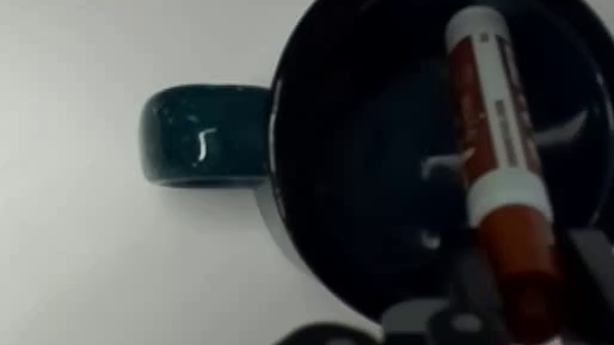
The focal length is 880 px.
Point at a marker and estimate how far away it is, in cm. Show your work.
Position in the image: (499, 152)
Opposite edges: (466, 185), (540, 167)
Size in the image = sqrt((540 - 466)**2 + (185 - 167)**2) = 76 px
Real size ~ 1.6 cm
Depth = focal length * real size / size in the image = 880 * 1.6 / 76 = 18.5 cm
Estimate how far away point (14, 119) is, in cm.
29.0
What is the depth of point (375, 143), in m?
0.221
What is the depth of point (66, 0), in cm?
29.5
